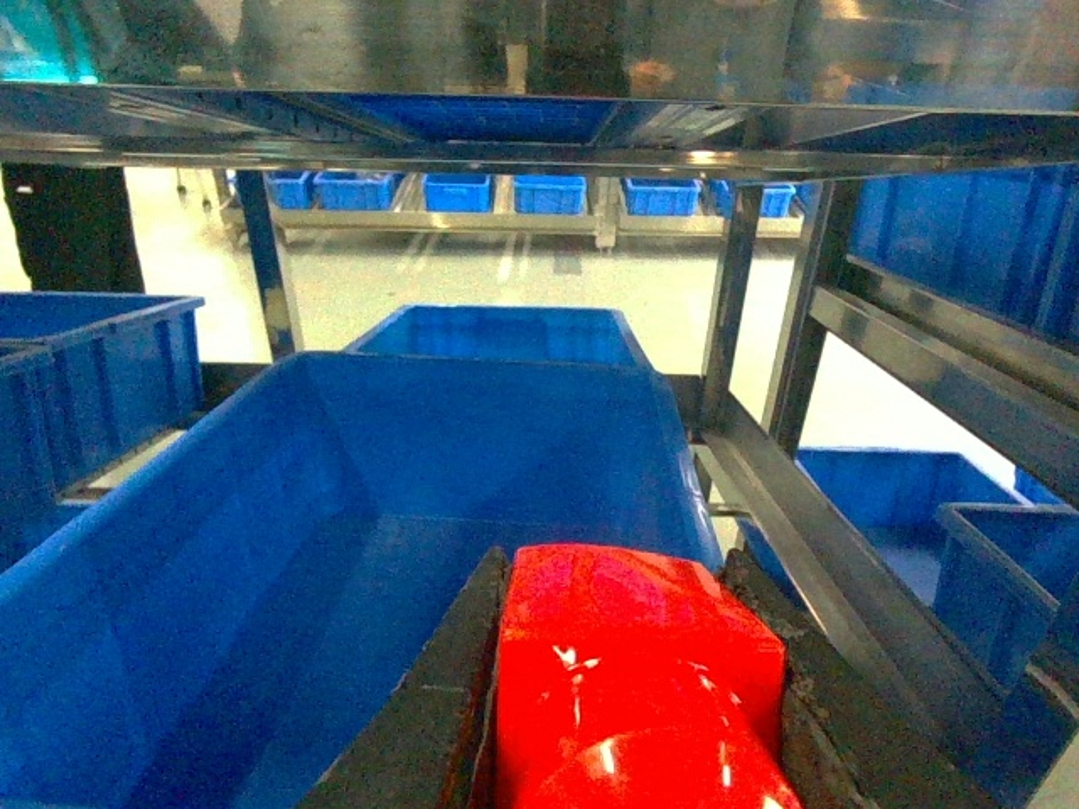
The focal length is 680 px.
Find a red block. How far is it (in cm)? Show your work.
Position in the image: (638, 681)
Endpoints: (496, 676), (783, 676)
Size in the image = 783 - 496 = 287 px
Real size ≈ 3.2 cm
Distance = focal length · real size / size in the image = 680 · 3.2 / 287 = 7.6 cm
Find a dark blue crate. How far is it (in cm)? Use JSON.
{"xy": [255, 573], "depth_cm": 51.1}
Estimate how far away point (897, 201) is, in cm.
80.2
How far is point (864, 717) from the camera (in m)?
0.07
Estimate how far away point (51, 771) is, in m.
0.32
